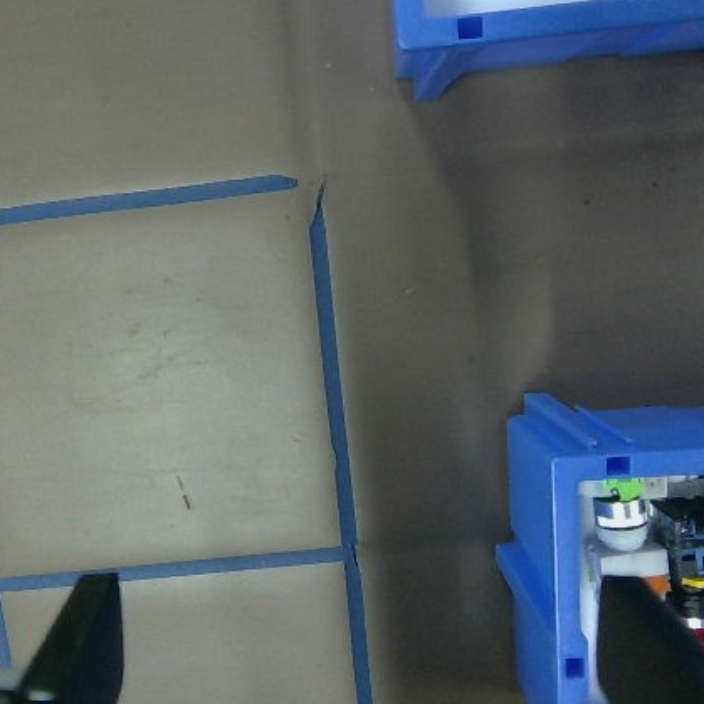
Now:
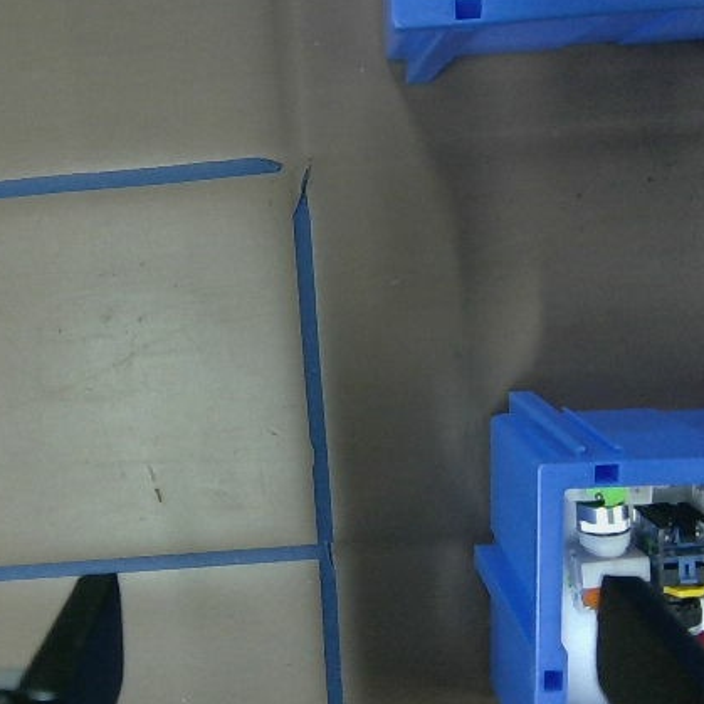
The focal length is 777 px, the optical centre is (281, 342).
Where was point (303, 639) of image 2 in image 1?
[330, 640]
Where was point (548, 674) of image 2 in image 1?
[569, 662]
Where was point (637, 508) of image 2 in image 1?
[653, 502]
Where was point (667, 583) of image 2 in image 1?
[685, 575]
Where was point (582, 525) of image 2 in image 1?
[599, 520]
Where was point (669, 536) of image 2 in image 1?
[685, 529]
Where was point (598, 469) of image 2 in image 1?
[610, 461]
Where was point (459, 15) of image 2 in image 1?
[461, 35]
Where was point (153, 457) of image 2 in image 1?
[181, 466]
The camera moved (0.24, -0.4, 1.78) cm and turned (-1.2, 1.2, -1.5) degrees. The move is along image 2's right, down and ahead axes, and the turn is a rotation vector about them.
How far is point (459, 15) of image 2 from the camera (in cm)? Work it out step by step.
Same point in image 1: (461, 35)
Lens distortion: small
Without the rotation = (461, 35) rotated by (1.2, -1.2, 1.5) degrees = (454, 22)
Shift in y = 22 − 15 = 7 px, too small to triangulate
Depth by eye ≈ 31.8 cm
